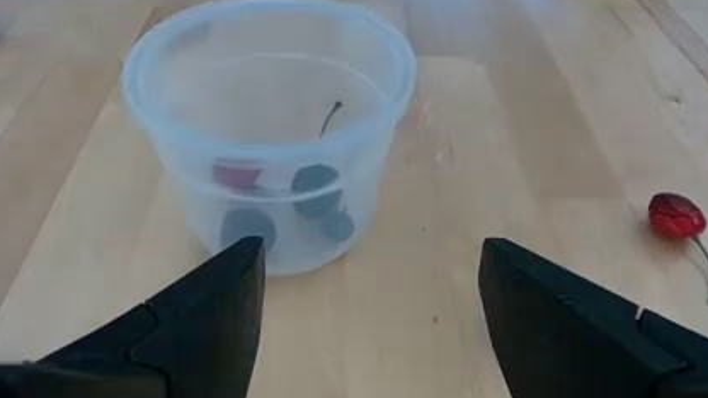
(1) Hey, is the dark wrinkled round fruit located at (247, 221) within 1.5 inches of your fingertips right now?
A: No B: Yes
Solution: A: No
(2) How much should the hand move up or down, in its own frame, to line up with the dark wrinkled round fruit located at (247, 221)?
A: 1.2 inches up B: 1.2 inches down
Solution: B: 1.2 inches down
